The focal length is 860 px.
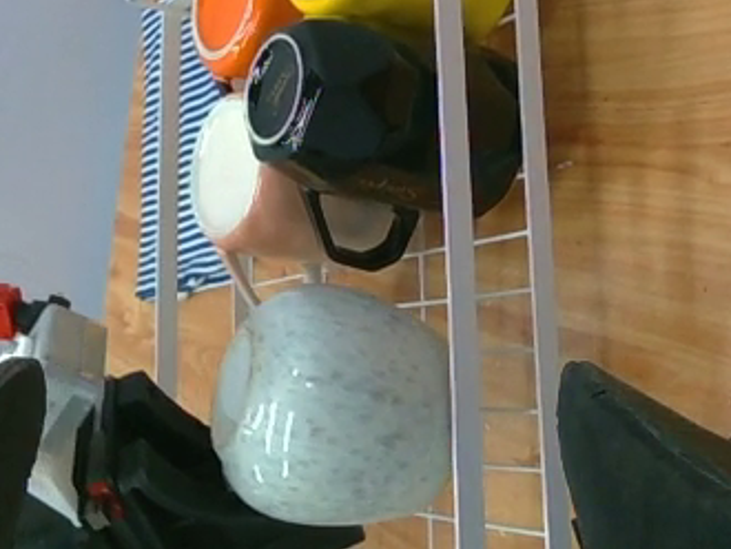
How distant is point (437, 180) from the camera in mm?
376

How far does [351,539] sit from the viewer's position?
39.5cm

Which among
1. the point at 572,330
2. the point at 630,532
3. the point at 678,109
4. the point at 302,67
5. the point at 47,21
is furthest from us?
the point at 47,21

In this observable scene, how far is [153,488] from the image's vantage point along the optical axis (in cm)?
32.4

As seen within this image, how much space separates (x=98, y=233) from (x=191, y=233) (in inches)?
9.82

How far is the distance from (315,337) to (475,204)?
116 mm

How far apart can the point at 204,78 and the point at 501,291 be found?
0.38 metres

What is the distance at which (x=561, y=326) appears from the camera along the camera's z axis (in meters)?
0.43

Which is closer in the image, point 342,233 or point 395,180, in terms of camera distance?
point 395,180

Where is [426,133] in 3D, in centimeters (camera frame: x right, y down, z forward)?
(2.5, -5.9, 36.5)

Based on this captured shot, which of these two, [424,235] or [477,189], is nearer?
[477,189]

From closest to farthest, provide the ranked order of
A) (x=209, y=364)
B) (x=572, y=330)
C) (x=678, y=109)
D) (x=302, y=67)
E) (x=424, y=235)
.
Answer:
1. (x=302, y=67)
2. (x=678, y=109)
3. (x=572, y=330)
4. (x=424, y=235)
5. (x=209, y=364)

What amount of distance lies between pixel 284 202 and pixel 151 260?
1.352 feet

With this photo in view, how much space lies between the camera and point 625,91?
40.9 centimetres

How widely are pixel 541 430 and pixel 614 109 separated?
0.521 ft

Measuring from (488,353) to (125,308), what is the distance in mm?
502

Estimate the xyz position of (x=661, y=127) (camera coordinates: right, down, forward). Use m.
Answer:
(0.134, -0.067, 0.393)

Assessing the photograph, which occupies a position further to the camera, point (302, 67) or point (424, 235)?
point (424, 235)

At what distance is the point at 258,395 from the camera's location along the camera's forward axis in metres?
0.33

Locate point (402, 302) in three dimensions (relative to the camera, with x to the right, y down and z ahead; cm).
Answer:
(2.2, 1.7, 52.4)

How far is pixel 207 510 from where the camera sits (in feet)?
1.13

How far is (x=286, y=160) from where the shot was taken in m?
0.35

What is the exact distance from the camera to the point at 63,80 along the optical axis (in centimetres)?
88.5
